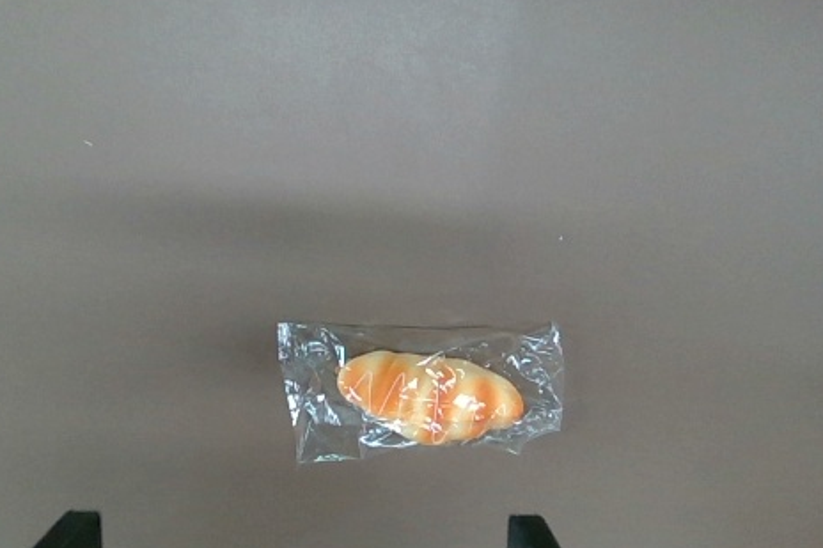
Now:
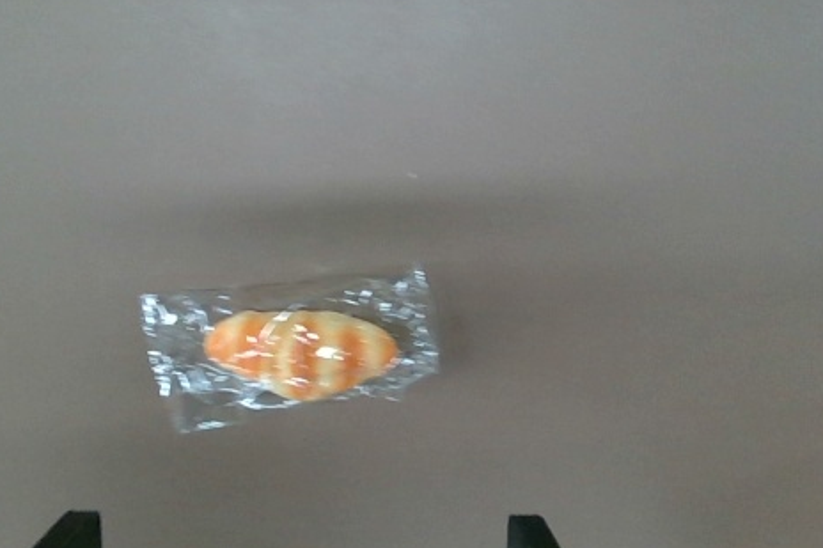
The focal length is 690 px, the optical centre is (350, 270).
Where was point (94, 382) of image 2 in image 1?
[218, 403]
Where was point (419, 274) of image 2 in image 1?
[556, 334]
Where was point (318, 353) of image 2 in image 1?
[454, 401]
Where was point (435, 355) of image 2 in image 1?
[558, 413]
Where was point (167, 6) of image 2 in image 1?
[355, 48]
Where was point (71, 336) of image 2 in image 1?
[203, 355]
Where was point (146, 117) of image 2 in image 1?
[315, 152]
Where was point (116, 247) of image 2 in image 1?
[263, 273]
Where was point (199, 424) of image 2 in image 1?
[318, 456]
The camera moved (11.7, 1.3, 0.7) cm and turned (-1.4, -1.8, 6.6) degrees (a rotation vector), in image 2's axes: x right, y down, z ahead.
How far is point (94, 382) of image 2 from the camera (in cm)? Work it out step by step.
Same point in image 1: (218, 403)
Lens distortion: small
With the camera's turn undone = (218, 403) rotated by (1.4, 1.8, -6.6) degrees = (256, 398)
Parallax in x = 256 - 94 = 162 px
Pixels from centre = 256 - 350 = -94 px
Depth = (focal length × move right - pixels from centre × move ahead) / parallax = (690 × 11.7 - (-94) × 0.7) / 162 = (8073 - (-65.8)) / 162 = 8138.8 / 162 = 50.2 cm
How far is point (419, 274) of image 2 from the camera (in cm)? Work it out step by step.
Same point in image 1: (556, 334)
Lens distortion: small
With the camera's turn undone = (556, 334) rotated by (1.4, 1.8, -6.6) degrees = (585, 292)
Parallax in x = 585 - 419 = 166 px
Pixels from centre = 585 - 350 = 235 px
Depth = (focal length × move right - pixels from centre × move ahead) / parallax = (690 × 11.7 - 235 × 0.7) / 166 = (8073 - 164.5) / 166 = 7908.5 / 166 = 47.6 cm
